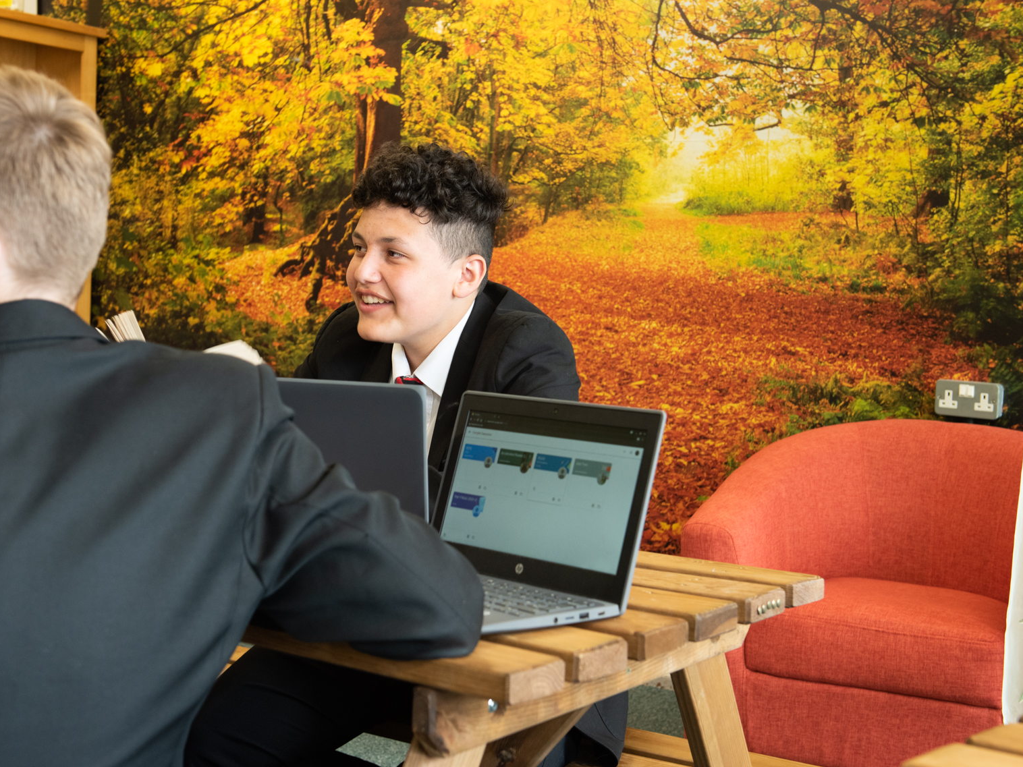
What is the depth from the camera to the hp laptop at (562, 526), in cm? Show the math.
Edge pixels: (541, 398), (541, 627)
Real size across the view ~ 28.2 cm
Apparent size = 627 - 398 = 229 px
Focal length ~ 1100 px
Depth = focal length * real size / apparent size = 1100 * 28.2 / 229 = 135.5 cm
